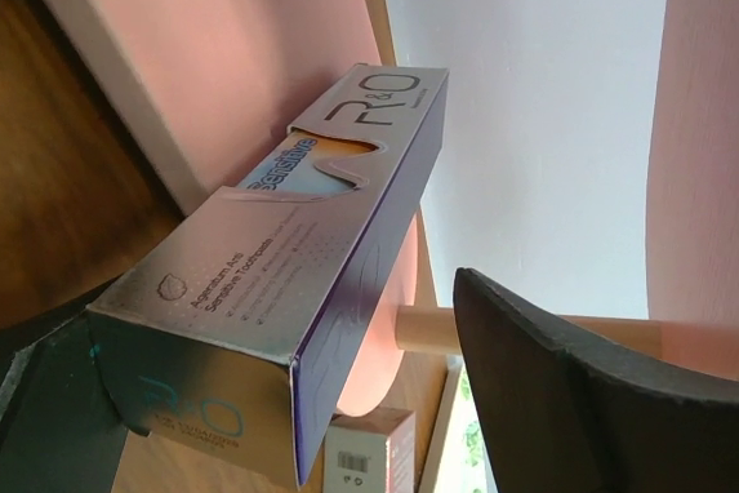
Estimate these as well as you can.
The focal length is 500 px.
how much do we shift the wrist sideways to center the fingers on the purple carton at pixel (230, 336)

1.2 cm to the left

